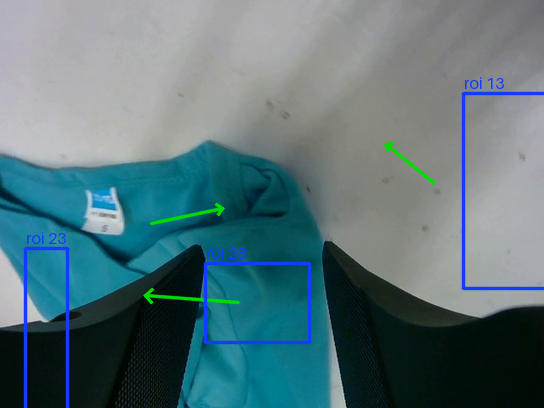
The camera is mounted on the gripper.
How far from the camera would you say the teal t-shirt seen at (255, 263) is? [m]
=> ~0.174 m
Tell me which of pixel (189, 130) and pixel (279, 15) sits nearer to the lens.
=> Pixel (279, 15)
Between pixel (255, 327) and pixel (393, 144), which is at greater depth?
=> Pixel (255, 327)
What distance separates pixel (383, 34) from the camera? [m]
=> ~0.112 m
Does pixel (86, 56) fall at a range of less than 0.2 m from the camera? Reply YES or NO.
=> YES
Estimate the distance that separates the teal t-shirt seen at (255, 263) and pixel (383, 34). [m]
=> ~0.117 m
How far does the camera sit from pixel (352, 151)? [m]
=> ~0.139 m
